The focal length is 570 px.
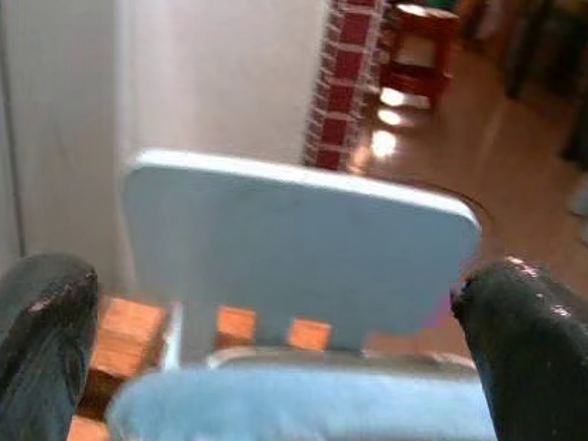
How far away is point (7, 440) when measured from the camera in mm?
62

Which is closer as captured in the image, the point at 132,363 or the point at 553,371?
the point at 553,371

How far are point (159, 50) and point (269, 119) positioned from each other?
20.3 cm

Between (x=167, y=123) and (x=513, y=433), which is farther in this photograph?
(x=167, y=123)

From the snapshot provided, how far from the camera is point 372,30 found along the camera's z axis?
83.7 centimetres

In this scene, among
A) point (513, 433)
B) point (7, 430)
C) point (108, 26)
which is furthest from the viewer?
point (108, 26)

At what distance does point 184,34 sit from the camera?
34.17 inches

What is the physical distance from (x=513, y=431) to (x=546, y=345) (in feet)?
0.053

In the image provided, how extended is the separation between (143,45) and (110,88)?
0.085m

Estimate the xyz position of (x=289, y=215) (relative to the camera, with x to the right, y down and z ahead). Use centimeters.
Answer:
(-0.6, -0.4, 57.0)

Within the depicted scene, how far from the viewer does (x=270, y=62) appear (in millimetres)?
905

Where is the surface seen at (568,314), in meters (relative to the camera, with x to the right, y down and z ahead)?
(0.036, 0.013, 0.080)

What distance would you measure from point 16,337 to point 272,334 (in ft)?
2.076

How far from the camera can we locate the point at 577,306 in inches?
3.26

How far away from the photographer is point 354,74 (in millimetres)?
864

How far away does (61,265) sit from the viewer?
8.4 cm

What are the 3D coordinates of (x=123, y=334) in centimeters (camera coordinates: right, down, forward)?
(-30.5, 20.3, 99.1)

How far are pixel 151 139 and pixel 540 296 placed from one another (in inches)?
35.26

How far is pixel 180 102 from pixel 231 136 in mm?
102

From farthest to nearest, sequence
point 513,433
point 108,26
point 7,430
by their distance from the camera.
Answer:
1. point 108,26
2. point 513,433
3. point 7,430

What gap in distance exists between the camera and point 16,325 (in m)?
0.068

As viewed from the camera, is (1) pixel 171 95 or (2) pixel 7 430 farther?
(1) pixel 171 95

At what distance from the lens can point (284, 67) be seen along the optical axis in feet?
2.970
